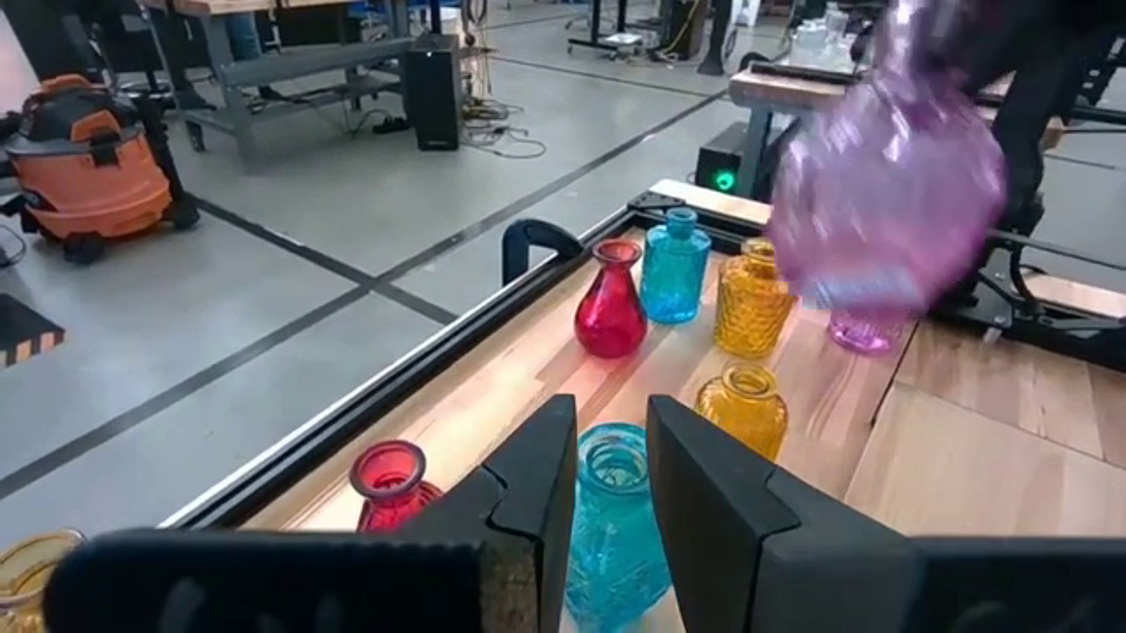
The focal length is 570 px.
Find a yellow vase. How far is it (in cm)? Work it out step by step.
Location: (741, 403)
Endpoints: (714, 378), (785, 427)
Size in the image = sqrt((785 - 714)^2 + (427 - 378)^2) = 86 px
Actual size ≈ 5.4 cm
Distance = focal length * actual size / size in the image = 570 * 5.4 / 86 = 35.8 cm
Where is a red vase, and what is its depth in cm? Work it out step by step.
Location: (611, 326)
Endpoints: (611, 240), (611, 357)
Size in the image = 357 - 240 = 117 px
Actual size ≈ 10.8 cm
Distance = focal length * actual size / size in the image = 570 * 10.8 / 117 = 52.6 cm
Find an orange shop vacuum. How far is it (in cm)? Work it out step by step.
Location: (92, 166)
Endpoints: (53, 79), (110, 240)
Size in the image = sqrt((110 - 53)^2 + (240 - 79)^2) = 171 px
Actual size ≈ 64.8 cm
Distance = focal length * actual size / size in the image = 570 * 64.8 / 171 = 216.0 cm
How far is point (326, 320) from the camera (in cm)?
202.2
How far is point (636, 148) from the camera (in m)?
3.658
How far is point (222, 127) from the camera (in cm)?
307.1
